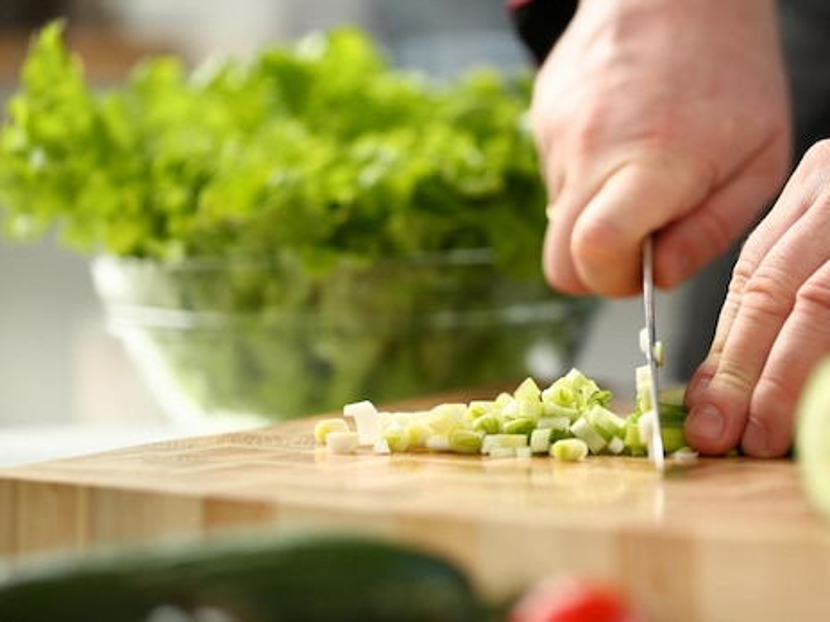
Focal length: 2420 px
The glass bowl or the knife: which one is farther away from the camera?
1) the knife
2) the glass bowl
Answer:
2) the glass bowl
